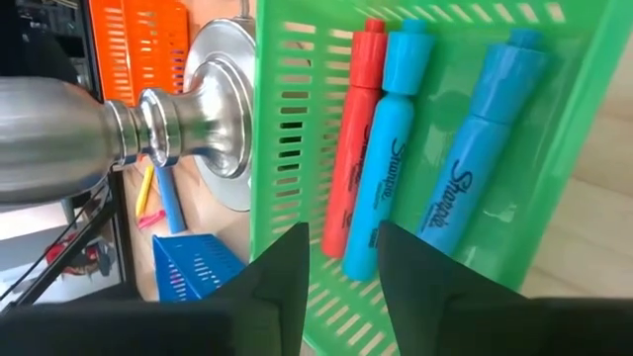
wrist camera vertical offset from the tool axis to the green tray located at 283,129
Use centimetres. Number only. Use signs: + is down. -2.5
Teleop check — nudging the hand 3 cm forward, would it still be short of the green tray located at 283,129? yes
displacement to the red marker located at 351,148, fingertip origin, gripper axes
Use centimetres. Number only. Use signs: + is right and down and forward. (0.8, -1.6, 5.4)
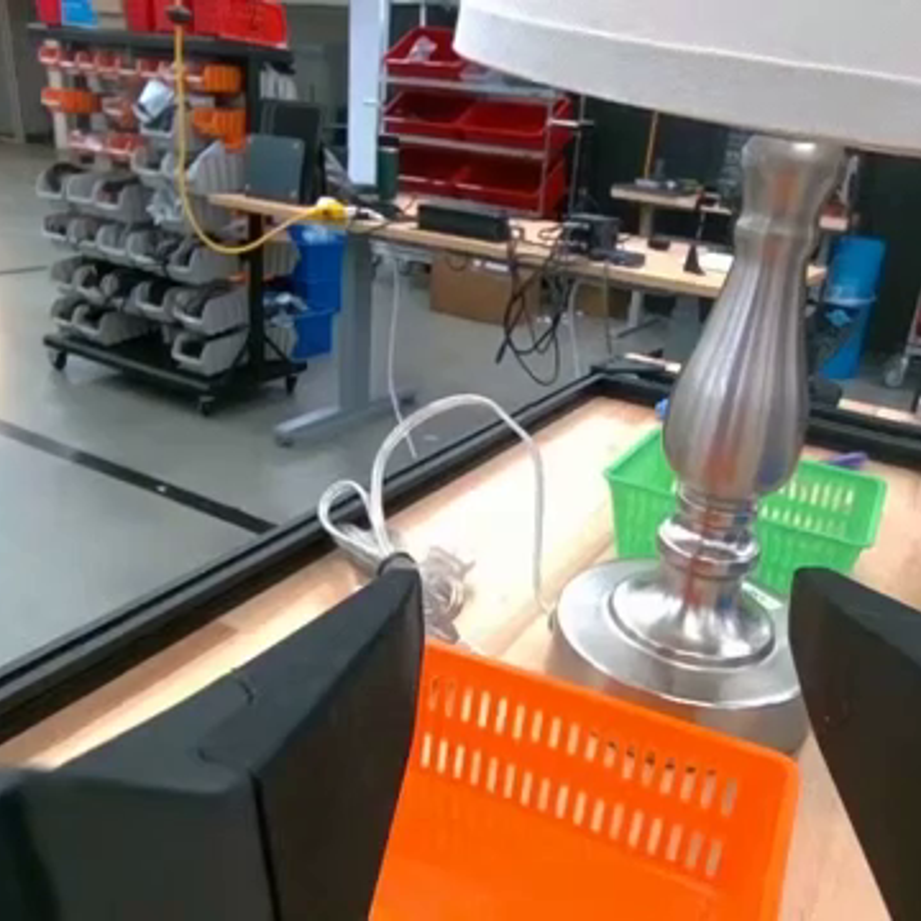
Teleop check — nudging the hand 10 cm forward, would it still be short of the silver lamp stem located at 743,413? yes
